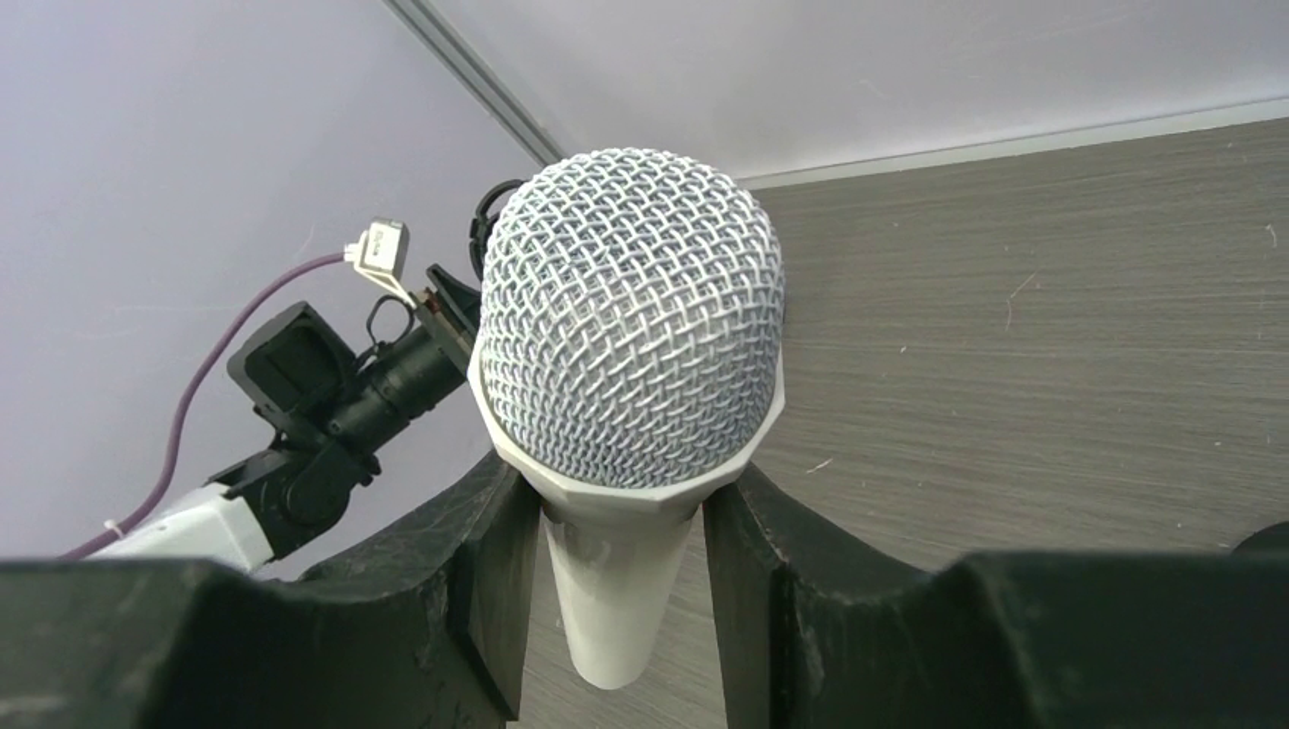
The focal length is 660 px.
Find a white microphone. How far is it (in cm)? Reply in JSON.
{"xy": [623, 363], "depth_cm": 8.5}
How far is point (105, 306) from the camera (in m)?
0.602
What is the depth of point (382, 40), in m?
0.761
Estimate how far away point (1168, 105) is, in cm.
53.2
